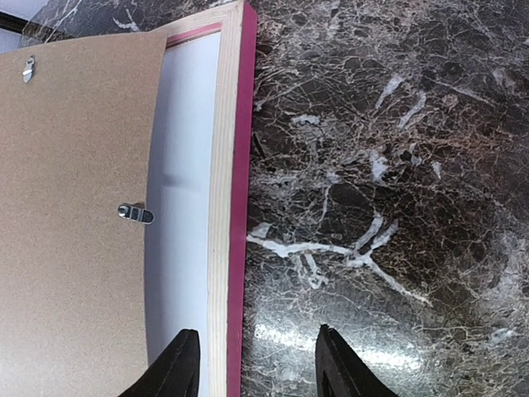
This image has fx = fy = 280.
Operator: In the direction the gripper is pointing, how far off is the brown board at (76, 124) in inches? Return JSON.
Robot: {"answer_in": 3.7}
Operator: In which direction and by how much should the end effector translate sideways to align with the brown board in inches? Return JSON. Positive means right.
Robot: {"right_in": -4.5}
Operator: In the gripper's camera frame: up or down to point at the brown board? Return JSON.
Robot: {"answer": "up"}
